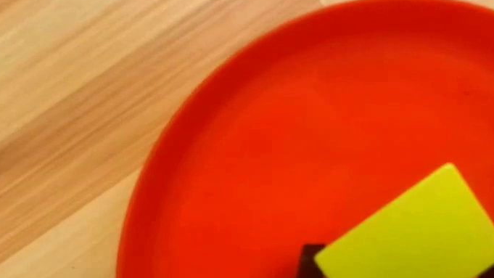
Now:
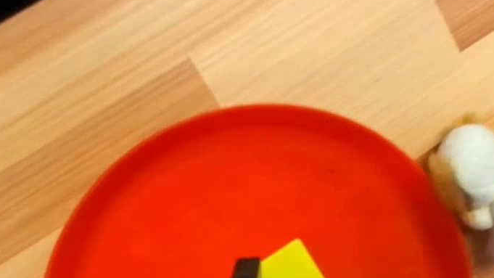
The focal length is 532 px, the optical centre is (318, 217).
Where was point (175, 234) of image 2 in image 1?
[277, 175]
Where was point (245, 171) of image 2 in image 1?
[362, 92]
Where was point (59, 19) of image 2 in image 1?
out of view
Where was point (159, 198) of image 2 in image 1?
[256, 129]
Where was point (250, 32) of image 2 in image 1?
out of view
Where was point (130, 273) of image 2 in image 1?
[223, 226]
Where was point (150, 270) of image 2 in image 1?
[248, 221]
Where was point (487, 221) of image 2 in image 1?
out of view
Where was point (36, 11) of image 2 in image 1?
out of view
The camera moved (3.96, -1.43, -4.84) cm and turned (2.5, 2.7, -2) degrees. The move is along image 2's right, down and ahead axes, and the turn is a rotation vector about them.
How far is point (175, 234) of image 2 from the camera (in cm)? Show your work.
Match in image 1: (277, 175)
Lens distortion: small
Without the rotation = (277, 175) rotated by (-2.5, -2.7, 2) degrees = (253, 196)
Disparity in x = 253 - 175 = 78 px
Pixels from centre = 253 - 318 = -65 px
Depth = (focal length × move right - pixels from centre × move ahead) / disparity = (532 × 3.96 - (-65) × (-4.84)) / 78 = (2106.72 - 314.6) / 78 = 1792.12 / 78 = 23.0 cm
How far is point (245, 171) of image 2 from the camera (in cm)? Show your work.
Match in image 1: (362, 92)
Lens distortion: small
Without the rotation = (362, 92) rotated by (-2.5, -2.7, 2) degrees = (340, 118)
Disparity in x = 340 - 245 = 95 px
Pixels from centre = 340 - 318 = 22 px
Depth = (focal length × move right - pixels from centre × move ahead) / disparity = (532 × 3.96 - 22 × (-4.84)) / 95 = (2106.72 - (-106.48)) / 95 = 2213.2 / 95 = 23.3 cm
